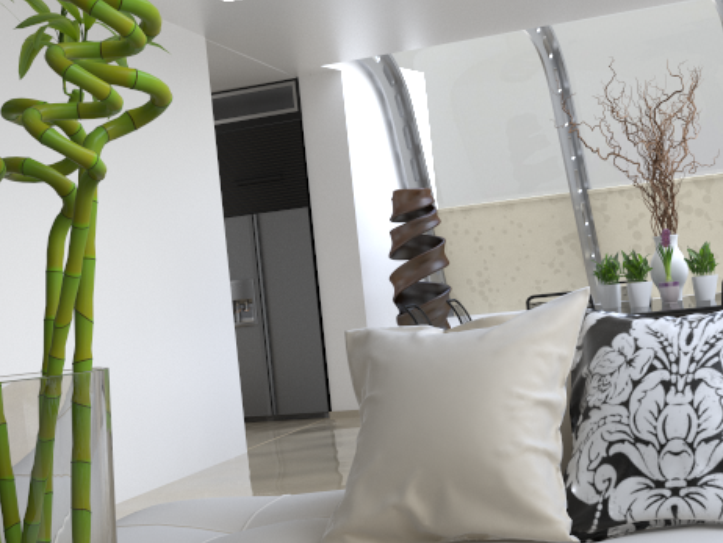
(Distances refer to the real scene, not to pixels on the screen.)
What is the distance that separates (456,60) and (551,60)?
2.98 feet

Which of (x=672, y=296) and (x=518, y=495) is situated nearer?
(x=518, y=495)

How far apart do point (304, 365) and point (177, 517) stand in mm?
8419

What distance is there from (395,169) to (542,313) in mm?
9557

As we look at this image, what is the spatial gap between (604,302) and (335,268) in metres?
3.38

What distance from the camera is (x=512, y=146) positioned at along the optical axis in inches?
479

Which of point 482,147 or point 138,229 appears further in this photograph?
point 482,147

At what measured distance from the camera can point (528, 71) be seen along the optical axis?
38.9 feet

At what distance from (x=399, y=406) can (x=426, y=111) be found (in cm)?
976

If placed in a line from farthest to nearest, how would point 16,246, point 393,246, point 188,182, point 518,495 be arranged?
point 393,246 > point 188,182 > point 16,246 > point 518,495

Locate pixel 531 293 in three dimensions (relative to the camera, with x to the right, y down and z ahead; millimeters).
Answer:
(1533, 198, 12467)

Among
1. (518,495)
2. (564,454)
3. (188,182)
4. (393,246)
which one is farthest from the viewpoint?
(393,246)

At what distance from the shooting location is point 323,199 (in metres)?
11.8

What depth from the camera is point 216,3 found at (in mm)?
8816

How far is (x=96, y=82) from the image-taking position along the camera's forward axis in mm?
1354

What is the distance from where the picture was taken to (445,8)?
951 centimetres

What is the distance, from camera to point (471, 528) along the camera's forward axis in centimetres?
269

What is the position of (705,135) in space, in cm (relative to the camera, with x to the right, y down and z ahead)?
(286, -114, 1136)

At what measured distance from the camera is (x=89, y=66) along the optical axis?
58.7 inches

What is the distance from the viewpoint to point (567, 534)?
8.59 feet

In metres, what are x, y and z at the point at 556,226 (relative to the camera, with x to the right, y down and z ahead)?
(1.72, -0.40, 12.14)

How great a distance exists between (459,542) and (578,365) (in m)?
0.45

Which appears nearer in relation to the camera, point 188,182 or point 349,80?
point 188,182
